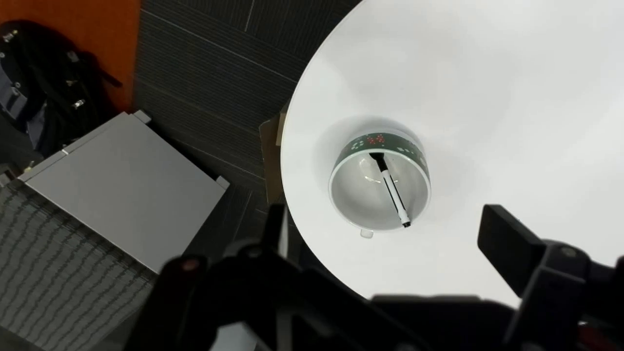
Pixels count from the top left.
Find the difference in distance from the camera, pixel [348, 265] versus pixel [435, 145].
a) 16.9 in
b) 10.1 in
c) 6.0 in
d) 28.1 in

c

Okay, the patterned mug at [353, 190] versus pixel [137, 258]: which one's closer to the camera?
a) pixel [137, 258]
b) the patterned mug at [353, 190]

b

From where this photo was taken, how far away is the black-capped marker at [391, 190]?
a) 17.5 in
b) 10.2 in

a

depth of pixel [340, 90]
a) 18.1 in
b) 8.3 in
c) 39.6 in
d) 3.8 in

a

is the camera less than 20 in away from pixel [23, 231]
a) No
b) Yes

a

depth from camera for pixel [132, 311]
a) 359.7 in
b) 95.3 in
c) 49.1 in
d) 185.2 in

c

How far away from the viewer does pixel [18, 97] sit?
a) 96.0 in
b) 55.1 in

b

